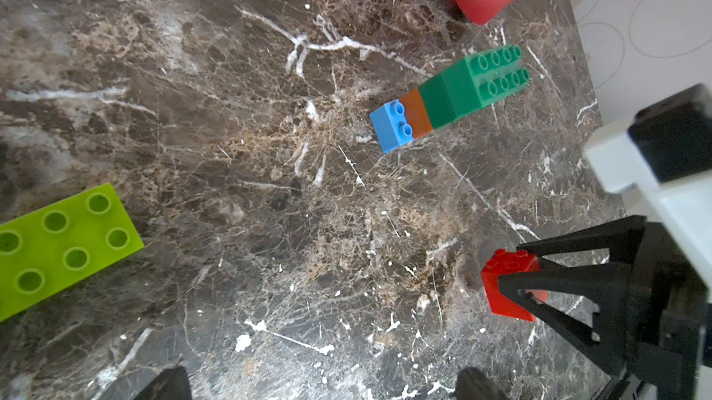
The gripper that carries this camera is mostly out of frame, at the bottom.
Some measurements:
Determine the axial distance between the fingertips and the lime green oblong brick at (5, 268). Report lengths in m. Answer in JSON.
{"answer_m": 0.035}
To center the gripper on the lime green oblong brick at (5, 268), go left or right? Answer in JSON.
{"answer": "left"}
